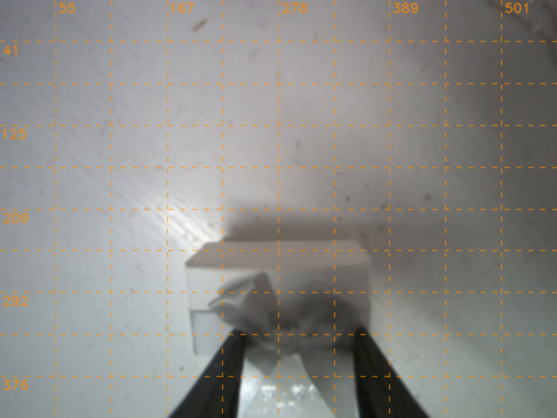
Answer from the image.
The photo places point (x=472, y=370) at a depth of 126 mm.
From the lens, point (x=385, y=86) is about 107 mm away.
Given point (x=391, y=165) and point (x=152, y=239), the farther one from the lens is point (x=152, y=239).
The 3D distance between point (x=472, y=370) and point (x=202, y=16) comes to 224 mm.
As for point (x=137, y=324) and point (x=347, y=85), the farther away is point (x=137, y=324).
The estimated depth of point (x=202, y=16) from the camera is 111 mm.
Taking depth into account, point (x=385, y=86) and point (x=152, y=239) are 140 mm apart.
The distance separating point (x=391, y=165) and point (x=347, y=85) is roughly 42 mm.
